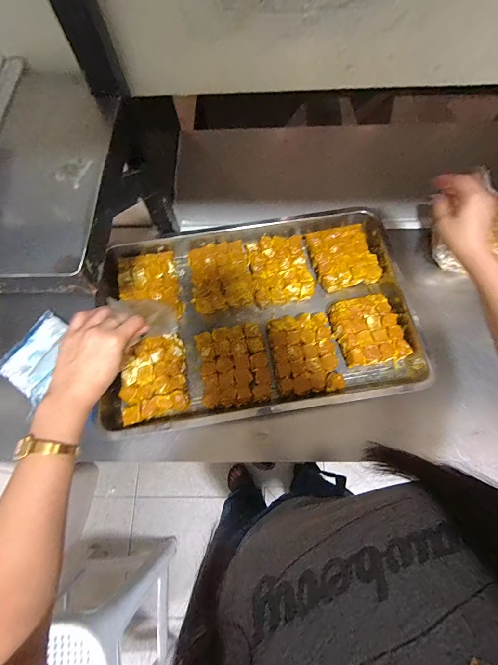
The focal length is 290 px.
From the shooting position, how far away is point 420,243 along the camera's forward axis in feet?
2.08

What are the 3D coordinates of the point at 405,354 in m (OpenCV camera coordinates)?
(0.280, 0.039, 0.524)

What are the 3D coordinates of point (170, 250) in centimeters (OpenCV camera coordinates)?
(-16.7, -17.4, 62.5)

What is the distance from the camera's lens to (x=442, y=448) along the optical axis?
507 mm

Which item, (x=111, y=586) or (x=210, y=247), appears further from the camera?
(x=111, y=586)

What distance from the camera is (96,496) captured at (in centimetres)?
116.3

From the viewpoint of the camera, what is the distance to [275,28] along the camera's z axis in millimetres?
366

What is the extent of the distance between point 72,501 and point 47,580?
1.09 m

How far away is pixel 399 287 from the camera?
562 mm

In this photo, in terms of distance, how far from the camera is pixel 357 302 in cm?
55.3

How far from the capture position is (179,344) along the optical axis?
55.1 centimetres

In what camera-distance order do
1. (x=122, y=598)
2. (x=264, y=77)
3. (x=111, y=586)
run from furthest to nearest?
(x=111, y=586), (x=122, y=598), (x=264, y=77)

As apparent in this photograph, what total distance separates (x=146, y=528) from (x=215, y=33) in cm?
140.8

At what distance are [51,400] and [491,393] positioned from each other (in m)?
0.68

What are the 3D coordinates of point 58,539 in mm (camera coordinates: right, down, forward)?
(-176, 191, 270)

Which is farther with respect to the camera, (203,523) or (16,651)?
(203,523)

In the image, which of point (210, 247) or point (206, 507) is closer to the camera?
point (210, 247)

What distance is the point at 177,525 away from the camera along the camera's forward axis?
1.12 m

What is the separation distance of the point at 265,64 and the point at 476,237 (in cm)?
36.5

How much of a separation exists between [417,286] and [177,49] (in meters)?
0.60

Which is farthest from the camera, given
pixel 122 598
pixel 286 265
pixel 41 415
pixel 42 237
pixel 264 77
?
pixel 122 598

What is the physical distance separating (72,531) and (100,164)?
1291 millimetres

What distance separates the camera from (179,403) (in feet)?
1.62
